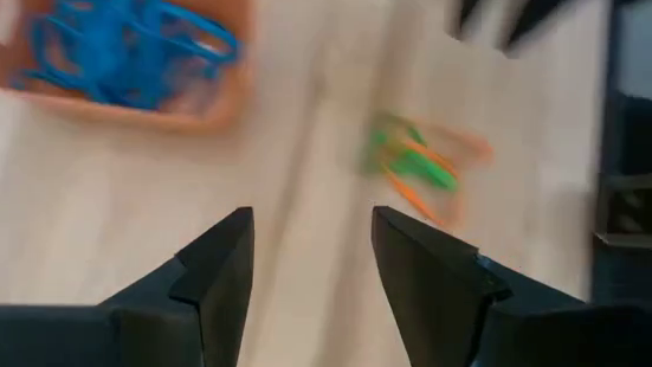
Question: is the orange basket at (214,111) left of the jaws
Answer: yes

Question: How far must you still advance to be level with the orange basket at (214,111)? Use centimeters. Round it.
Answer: 17

